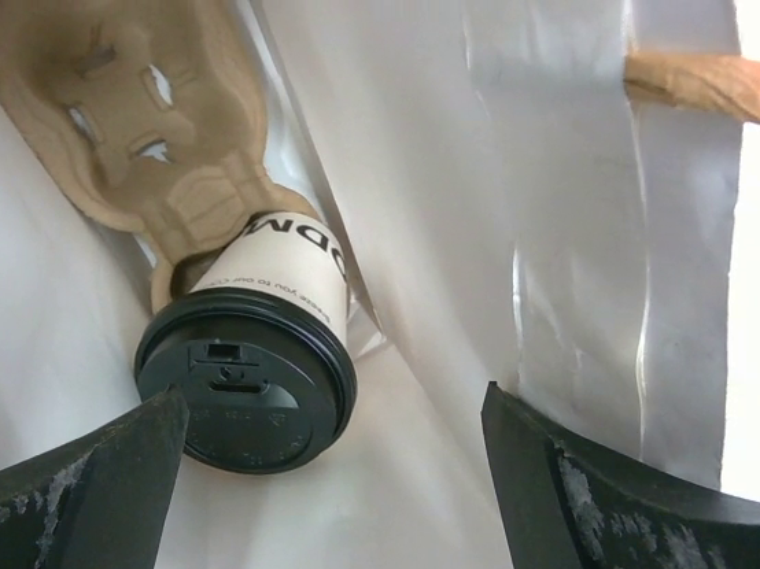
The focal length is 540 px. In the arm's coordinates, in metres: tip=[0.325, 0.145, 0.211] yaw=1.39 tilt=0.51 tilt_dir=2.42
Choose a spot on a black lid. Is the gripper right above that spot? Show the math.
Black lid: pixel (264, 376)
Spot straight below the gripper: (295, 322)
Gap right in the picture ≈ -0.013 m
Gap up in the picture ≈ -0.017 m
Picture right, in the arm's axes = (cos(yaw), sin(yaw)) = (cos(1.39), sin(1.39)) = (0.180, 0.984)
Picture up, in the arm's axes = (-sin(yaw), cos(yaw)) = (-0.984, 0.180)
Move = gap right * picture right + gap up * picture up = -0.013 * (0.180, 0.984) + (-0.017) * (-0.984, 0.180) = (0.014, -0.016) m
Goal = tip + move = (0.325, 0.145) + (0.014, -0.016) = (0.339, 0.129) m
Length of the move = sqrt(0.014^2 + (-0.016)^2) = 0.021 m
Lined up (within 0.02 m)? 0.021 >= 0.02, so no
